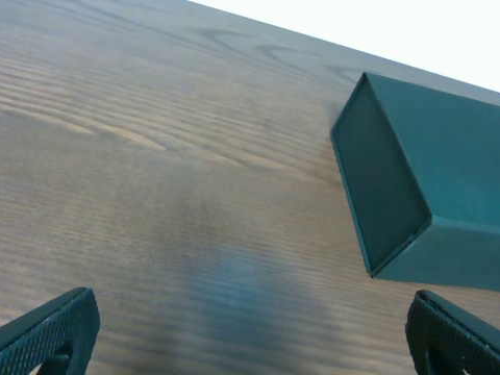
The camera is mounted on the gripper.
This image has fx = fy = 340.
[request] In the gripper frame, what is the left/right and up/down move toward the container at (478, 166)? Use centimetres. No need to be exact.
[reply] 19 to the right, 3 down
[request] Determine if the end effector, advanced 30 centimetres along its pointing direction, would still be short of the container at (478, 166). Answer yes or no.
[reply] No
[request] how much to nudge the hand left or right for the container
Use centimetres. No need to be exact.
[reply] 19 to the right
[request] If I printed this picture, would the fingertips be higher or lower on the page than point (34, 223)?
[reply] Lower
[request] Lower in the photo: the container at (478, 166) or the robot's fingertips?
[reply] The robot's fingertips
